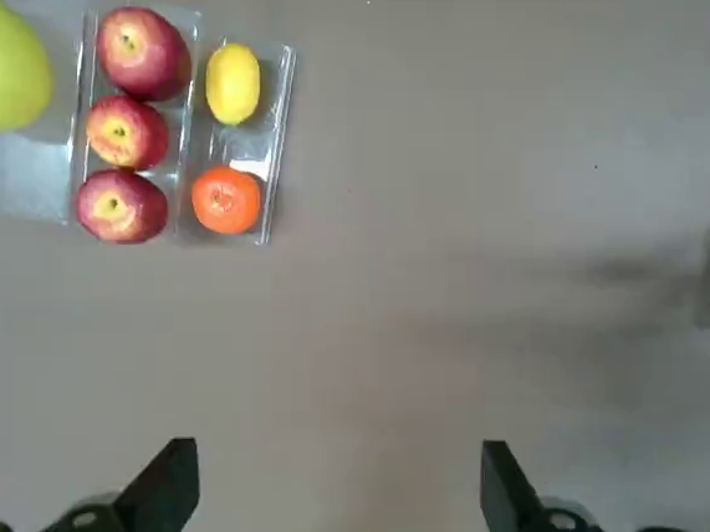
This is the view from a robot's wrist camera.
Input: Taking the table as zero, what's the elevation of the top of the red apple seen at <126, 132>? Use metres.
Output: Its top is 0.151 metres up.
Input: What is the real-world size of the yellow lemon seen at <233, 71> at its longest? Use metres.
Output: Probably 0.081 metres.
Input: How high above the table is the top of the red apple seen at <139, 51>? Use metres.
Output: It reaches 0.158 metres.
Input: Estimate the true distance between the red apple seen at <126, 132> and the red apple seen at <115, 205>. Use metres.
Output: Looks like 0.070 metres.
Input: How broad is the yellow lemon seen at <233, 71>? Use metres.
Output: About 0.055 metres across.
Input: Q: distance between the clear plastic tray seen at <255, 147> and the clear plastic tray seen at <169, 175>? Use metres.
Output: Close to 0.116 metres.
